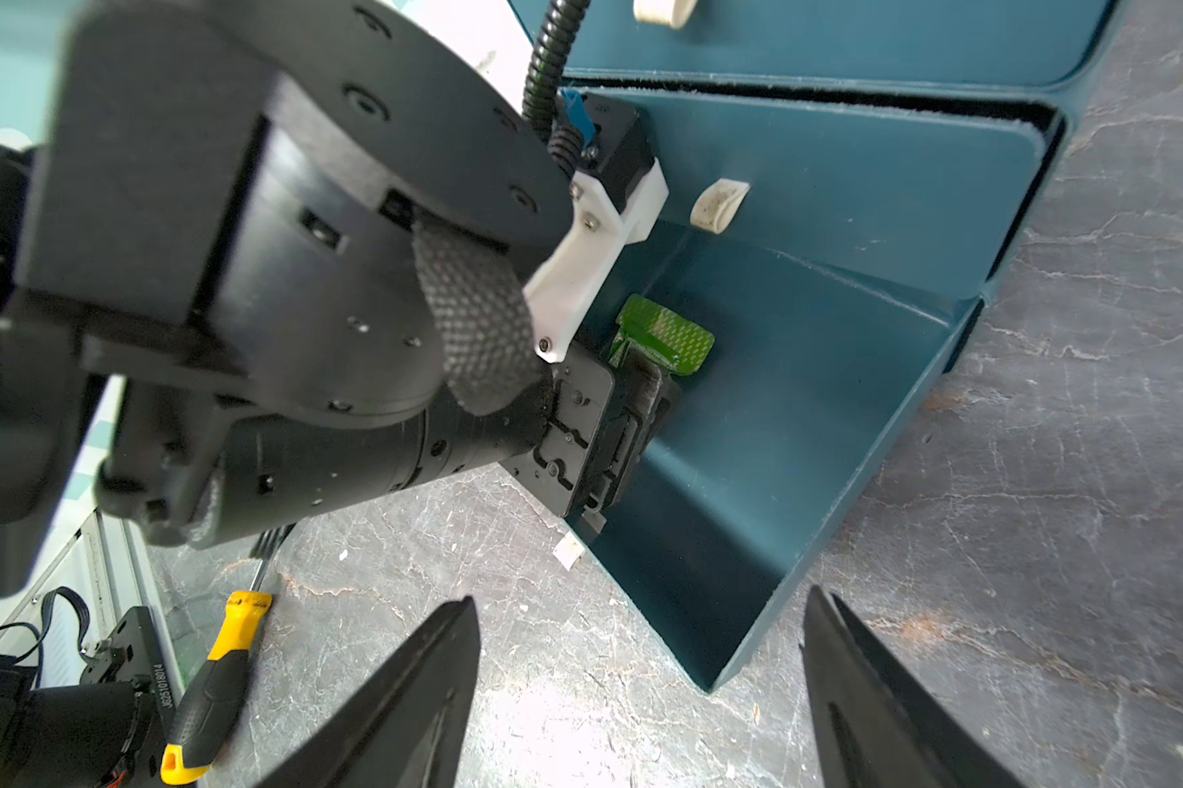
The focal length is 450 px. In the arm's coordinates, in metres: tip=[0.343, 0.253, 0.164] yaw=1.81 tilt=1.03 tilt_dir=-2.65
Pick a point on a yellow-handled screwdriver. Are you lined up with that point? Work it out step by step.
Yellow-handled screwdriver: pixel (211, 702)
Spot straight below the gripper: (754, 650)
Gap right in the image ≈ -0.371 m
Gap up in the image ≈ -0.032 m
Image right, in the arm's axes = (cos(yaw), sin(yaw)) = (cos(1.81), sin(1.81)) = (-0.237, 0.972)
Image up, in the arm's axes = (-sin(yaw), cos(yaw)) = (-0.972, -0.237)
Move = gap right × image right + gap up × image up = -0.371 × (-0.237, 0.972) + (-0.032) × (-0.972, -0.237) = (0.119, -0.353) m
Goal = tip + move = (0.343, 0.253) + (0.119, -0.353) = (0.462, -0.100) m
Distance to move = √(0.119² + (-0.353)²) = 0.373 m
Lined up (within 0.02 m)? 0.373 ≥ 0.02, so no
